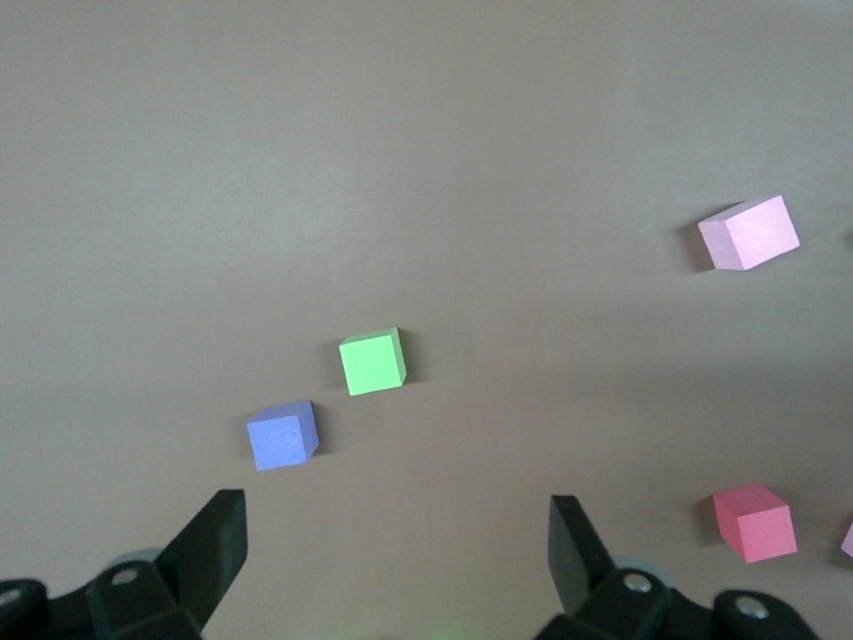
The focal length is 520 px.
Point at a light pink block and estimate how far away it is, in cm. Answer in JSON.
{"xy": [753, 232], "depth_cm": 54.7}
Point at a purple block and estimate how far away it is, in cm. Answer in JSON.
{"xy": [283, 432], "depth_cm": 60.3}
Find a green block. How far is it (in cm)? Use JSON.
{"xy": [371, 356], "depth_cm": 58.4}
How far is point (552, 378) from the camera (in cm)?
64.0
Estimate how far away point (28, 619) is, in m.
0.094
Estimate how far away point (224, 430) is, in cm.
66.4
